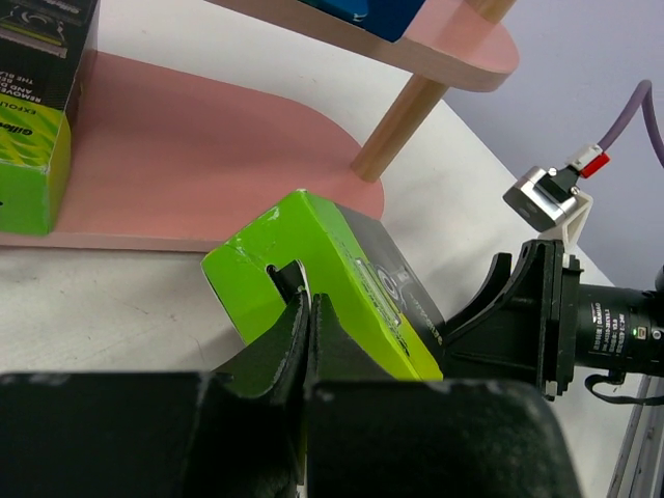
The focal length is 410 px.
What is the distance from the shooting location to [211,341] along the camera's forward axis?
26.6 cm

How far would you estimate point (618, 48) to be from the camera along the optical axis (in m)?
0.54

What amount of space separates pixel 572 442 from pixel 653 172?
0.41 meters

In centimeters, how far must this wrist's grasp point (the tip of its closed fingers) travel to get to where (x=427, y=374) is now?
6.2

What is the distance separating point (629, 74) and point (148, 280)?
0.65m

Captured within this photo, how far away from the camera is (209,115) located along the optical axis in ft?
1.11

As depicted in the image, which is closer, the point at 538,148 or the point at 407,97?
the point at 407,97

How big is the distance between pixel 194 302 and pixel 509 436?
0.876 feet

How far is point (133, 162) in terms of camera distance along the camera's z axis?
0.28 meters

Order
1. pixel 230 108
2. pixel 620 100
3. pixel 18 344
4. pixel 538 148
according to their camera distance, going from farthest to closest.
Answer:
pixel 538 148
pixel 620 100
pixel 230 108
pixel 18 344

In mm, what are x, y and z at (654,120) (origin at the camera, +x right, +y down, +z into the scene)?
(435, -178, 540)

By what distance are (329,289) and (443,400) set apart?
114 mm

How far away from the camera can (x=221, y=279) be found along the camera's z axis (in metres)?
0.15

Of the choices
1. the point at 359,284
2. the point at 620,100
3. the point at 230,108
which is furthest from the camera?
the point at 620,100

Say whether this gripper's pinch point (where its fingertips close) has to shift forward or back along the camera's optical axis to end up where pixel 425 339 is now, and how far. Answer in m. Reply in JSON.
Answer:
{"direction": "forward", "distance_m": 0.056}

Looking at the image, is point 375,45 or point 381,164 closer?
point 375,45

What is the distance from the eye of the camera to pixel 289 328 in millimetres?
106

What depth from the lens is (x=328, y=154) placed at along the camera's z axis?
38.8 centimetres

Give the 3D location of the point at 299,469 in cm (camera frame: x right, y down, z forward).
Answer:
(-0.5, 3.8, 7.1)

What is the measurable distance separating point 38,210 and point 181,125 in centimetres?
14.3

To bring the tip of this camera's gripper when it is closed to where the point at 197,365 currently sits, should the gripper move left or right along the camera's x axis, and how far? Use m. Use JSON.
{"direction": "left", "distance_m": 0.077}

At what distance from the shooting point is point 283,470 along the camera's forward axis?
0.07 meters

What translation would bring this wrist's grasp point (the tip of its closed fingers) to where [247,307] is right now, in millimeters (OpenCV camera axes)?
(-26, 3, 2)

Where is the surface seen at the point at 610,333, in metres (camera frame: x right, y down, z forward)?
(0.175, 0.050, 0.251)

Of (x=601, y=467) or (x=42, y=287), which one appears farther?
(x=601, y=467)

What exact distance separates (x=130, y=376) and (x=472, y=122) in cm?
75.8

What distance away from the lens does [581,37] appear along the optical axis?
0.56 metres
